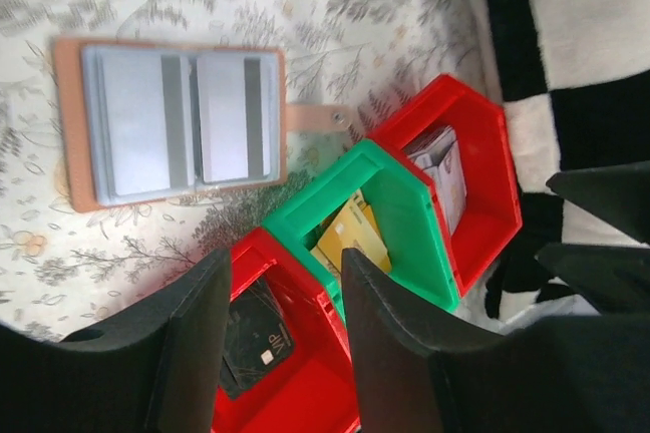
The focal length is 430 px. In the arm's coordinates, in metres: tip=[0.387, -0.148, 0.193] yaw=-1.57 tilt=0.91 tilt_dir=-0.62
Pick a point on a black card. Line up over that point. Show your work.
Black card: pixel (259, 338)
Spot straight below the gripper: (140, 189)
Offset right in the image: about 0.085 m
Offset up in the image: about -0.128 m
Image right, in the arm's axes = (cos(yaw), sin(yaw)) = (cos(-1.57), sin(-1.57)) = (0.001, -1.000)
Image up, in the arm's axes = (-sin(yaw), cos(yaw)) = (1.000, 0.001)
Move = offset right * image right + offset up * image up = 0.085 * (0.001, -1.000) + (-0.128) * (1.000, 0.001) = (-0.128, -0.085) m
Goal = tip + move = (0.387, -0.148) + (-0.128, -0.085) = (0.259, -0.233) m
Distance to move = sqrt((-0.128)^2 + (-0.085)^2) = 0.154 m
Lined up before the move (within 0.02 m)? 0.154 >= 0.02, so no
